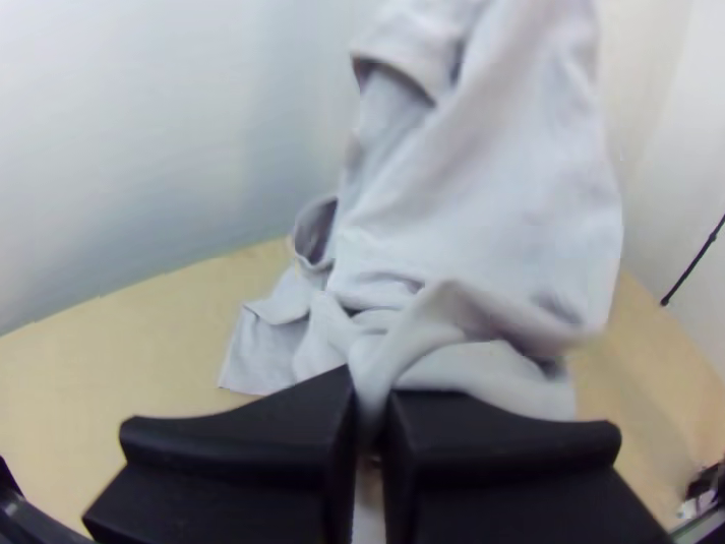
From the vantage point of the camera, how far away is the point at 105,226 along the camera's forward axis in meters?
0.463

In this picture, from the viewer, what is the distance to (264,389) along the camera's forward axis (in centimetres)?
34.7

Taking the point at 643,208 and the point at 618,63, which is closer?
the point at 618,63

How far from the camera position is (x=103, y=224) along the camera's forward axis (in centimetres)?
45.9

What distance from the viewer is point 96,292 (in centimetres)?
51.9

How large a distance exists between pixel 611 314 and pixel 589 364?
0.128 meters

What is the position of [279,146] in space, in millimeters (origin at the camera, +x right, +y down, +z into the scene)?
(-139, -208, 547)

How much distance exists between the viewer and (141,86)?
36.5 centimetres

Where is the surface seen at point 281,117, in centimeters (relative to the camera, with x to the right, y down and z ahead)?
(-13.0, -24.7, 51.3)

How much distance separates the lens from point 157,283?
43.8 cm

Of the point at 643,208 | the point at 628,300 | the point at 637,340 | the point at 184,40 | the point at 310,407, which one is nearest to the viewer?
the point at 310,407

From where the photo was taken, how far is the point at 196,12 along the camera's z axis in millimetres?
333

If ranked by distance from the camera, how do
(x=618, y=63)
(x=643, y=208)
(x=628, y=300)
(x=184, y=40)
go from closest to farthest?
(x=184, y=40) < (x=628, y=300) < (x=618, y=63) < (x=643, y=208)

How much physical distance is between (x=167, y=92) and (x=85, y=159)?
159 mm

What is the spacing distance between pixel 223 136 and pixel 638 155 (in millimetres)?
1725

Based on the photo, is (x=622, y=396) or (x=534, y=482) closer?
(x=534, y=482)

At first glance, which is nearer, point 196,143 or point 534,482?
point 534,482

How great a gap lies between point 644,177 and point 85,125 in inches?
82.60

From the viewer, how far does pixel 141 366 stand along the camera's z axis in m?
0.347

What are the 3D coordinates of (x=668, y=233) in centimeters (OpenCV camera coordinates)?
(156.9, -21.0, 128.2)

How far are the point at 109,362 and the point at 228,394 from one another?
17.2cm

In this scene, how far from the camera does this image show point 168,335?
383 millimetres

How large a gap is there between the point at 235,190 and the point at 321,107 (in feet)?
0.662
